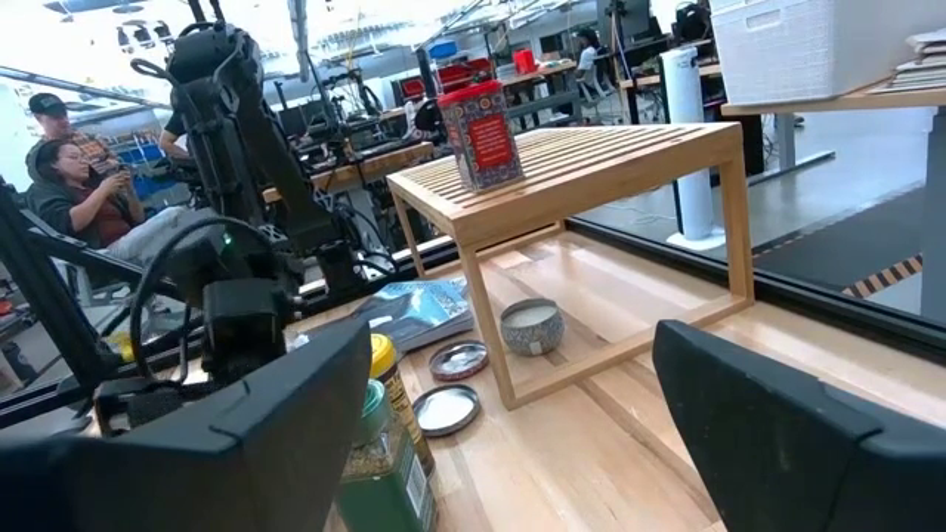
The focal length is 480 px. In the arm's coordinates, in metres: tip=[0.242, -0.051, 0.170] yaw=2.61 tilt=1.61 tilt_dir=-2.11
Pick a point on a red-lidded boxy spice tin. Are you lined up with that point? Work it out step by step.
Red-lidded boxy spice tin: at (470, 105)
Where the gripper would land if lowered straight down: below the picture
Error right in the picture ≈ 0.003 m
Error up in the picture ≈ 0.297 m
Picture right, in the arm's axes = (cos(yaw), sin(yaw)) = (cos(2.61), sin(2.61)) = (-0.862, 0.507)
Picture up, in the arm's axes = (-sin(yaw), cos(yaw)) = (-0.507, -0.862)
Move = error right × picture right + error up × picture up = 0.003 × (-0.862, 0.507) + 0.297 × (-0.507, -0.862) = (-0.153, -0.254) m
Goal = tip + move = (0.242, -0.051) + (-0.153, -0.254) = (0.089, -0.305) m
Length of the move = √((-0.153)² + (-0.254)²) = 0.297 m
Lined up (within 0.02 m)? 0.297 ≥ 0.02, so no
